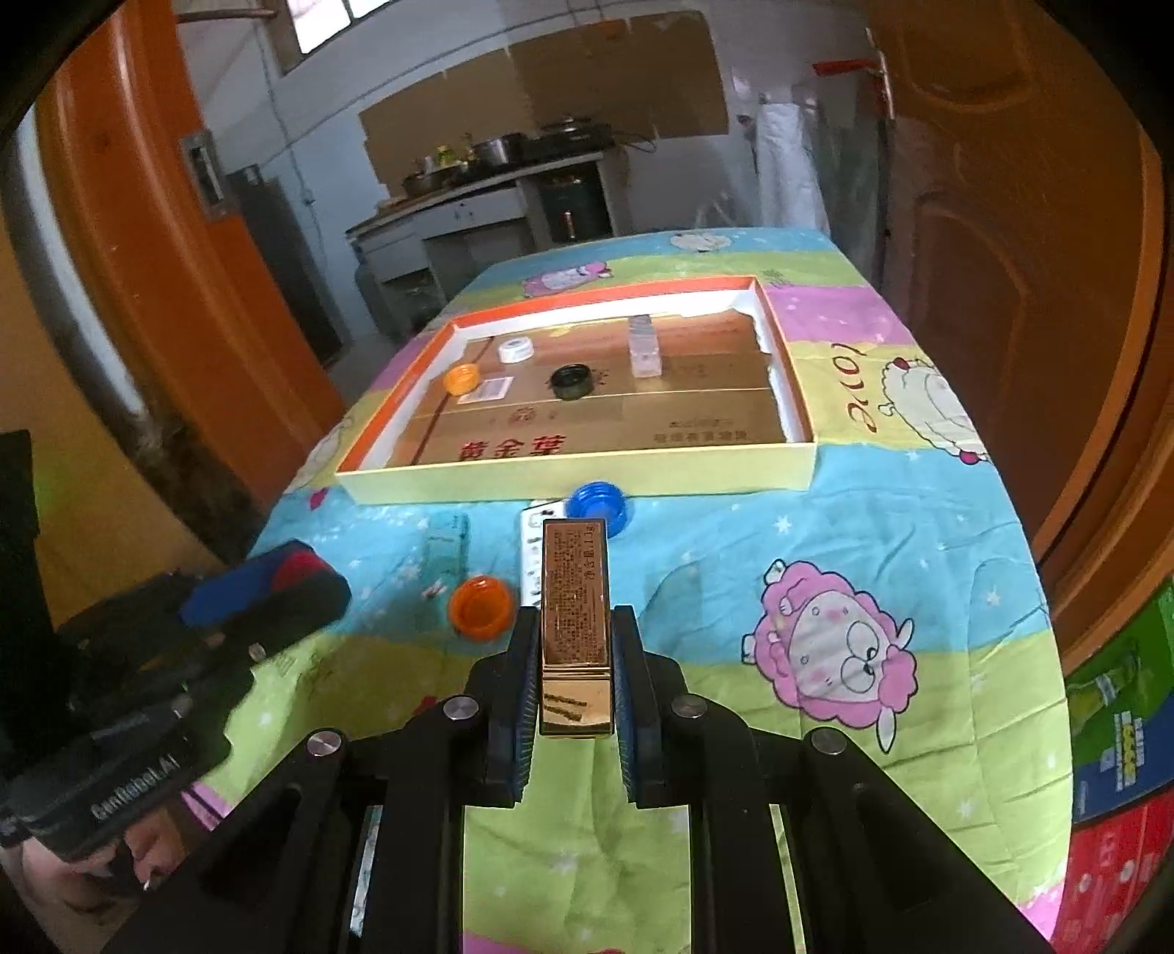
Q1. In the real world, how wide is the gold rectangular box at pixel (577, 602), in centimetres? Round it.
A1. 2 cm.

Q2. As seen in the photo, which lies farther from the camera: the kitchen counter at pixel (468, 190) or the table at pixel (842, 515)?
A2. The kitchen counter.

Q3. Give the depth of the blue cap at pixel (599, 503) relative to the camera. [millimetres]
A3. 232 mm.

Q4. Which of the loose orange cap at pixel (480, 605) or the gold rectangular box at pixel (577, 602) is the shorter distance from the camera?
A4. The gold rectangular box.

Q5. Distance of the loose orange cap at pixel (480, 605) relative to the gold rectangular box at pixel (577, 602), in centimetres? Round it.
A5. 11 cm.

